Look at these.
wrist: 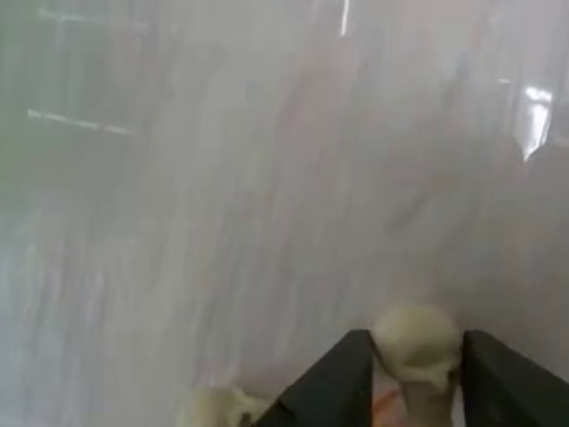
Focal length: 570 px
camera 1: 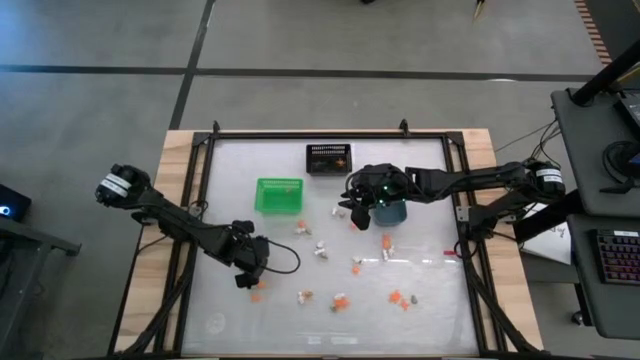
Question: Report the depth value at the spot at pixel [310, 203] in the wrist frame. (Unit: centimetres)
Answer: About 10.8 cm from the camera.

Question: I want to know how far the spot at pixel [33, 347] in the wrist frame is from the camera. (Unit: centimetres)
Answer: About 12.4 cm.

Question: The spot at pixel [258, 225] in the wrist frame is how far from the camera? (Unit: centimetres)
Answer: That's 11.1 cm.

